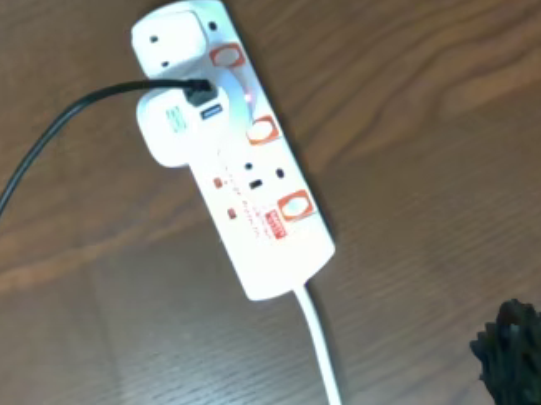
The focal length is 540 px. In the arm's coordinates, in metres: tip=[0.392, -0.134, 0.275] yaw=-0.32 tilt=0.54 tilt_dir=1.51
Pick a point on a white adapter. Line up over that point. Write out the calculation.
White adapter: pixel (211, 131)
Going straight down, the gripper lands at: (259, 262)
Error right in the image ≈ -0.027 m
Error up in the image ≈ 0.079 m
Image right, in the arm's axes = (cos(yaw), sin(yaw)) = (cos(-0.32), sin(-0.32)) = (0.949, -0.315)
Image up, in the arm's axes = (-sin(yaw), cos(yaw)) = (0.315, 0.949)
Move = error right · image right + error up · image up = -0.027 · (0.949, -0.315) + 0.079 · (0.315, 0.949) = (-0.001, 0.083) m
Goal = tip + move = (0.392, -0.134) + (-0.001, 0.083) = (0.391, -0.051) m
Length of the move = √((-0.001)² + 0.083²) = 0.083 m
Lined up to begin with (within 0.02 m)? 0.083 ≥ 0.02, so no
